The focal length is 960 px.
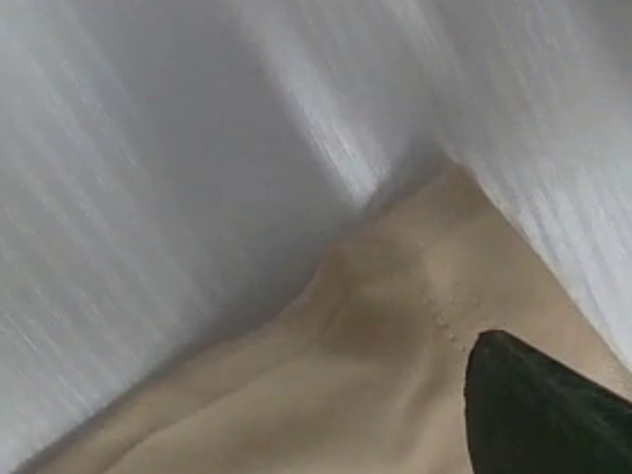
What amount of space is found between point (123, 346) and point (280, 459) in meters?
0.037

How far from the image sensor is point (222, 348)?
6.47 inches

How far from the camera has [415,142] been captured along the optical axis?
16.0 centimetres

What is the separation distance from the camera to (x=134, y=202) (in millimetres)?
151

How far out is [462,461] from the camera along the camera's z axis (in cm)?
18.5

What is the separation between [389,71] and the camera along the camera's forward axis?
0.155 m

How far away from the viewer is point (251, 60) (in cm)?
14.9

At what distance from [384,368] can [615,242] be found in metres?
0.047

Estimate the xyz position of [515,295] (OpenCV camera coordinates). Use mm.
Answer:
(35, 10, 175)

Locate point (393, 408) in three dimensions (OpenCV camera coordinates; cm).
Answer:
(1.3, 3.1, 17.7)

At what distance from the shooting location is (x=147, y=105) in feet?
0.482

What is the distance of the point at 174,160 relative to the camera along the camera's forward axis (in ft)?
0.495

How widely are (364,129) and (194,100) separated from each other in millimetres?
28

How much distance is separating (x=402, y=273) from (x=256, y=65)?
45 millimetres

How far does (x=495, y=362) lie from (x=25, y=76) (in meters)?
0.080

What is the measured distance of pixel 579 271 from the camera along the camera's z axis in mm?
177

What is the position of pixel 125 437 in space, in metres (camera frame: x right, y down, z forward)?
(-0.034, 0.035, 0.165)
